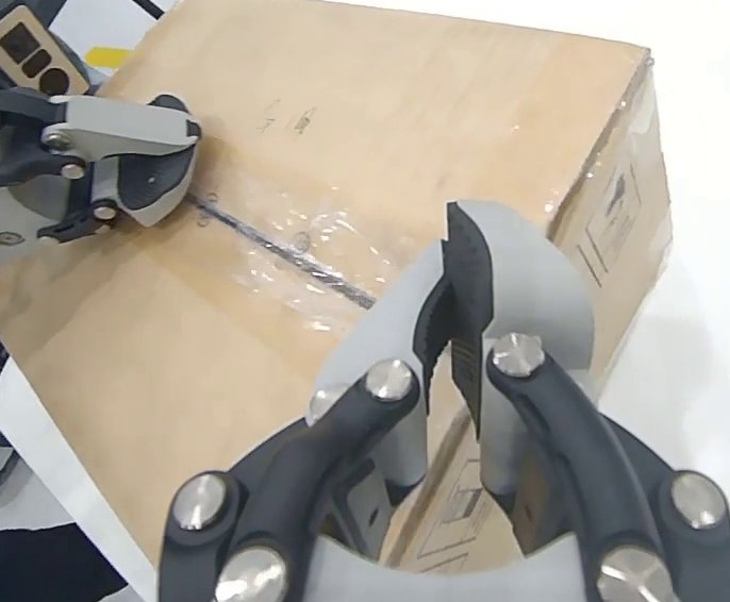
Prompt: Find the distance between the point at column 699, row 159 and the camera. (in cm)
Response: 27.3cm

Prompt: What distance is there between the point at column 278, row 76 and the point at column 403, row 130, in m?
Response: 0.089m

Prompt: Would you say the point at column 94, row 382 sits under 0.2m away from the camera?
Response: no

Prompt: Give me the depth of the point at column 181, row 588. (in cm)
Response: 7.2cm

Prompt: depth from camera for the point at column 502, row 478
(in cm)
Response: 8.9cm

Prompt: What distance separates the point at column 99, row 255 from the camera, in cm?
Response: 27.9cm

